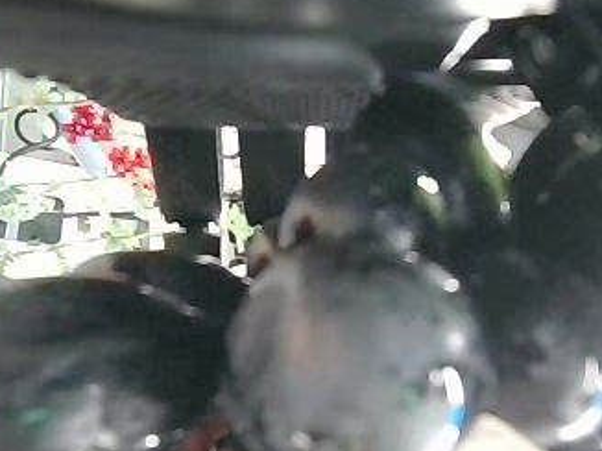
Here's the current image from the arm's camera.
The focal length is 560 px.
Which one is deeper in the image, pixel (453, 270) or pixel (277, 209)?
=> pixel (277, 209)
How far would I have to move to get from pixel (351, 174) to pixel (477, 259) in a straight line?
=> 1.8 cm
is pixel (351, 174) further away than 4 cm from cam
=> yes
what depth is pixel (477, 259) at
=> 6.6 cm
Can you tell how far pixel (294, 254) is from the camera?
=> 6.1 cm
depth from camera for pixel (519, 45)
=> 6.6 cm
Is distance camera to pixel (442, 250) smaller than 10 cm?
=> yes
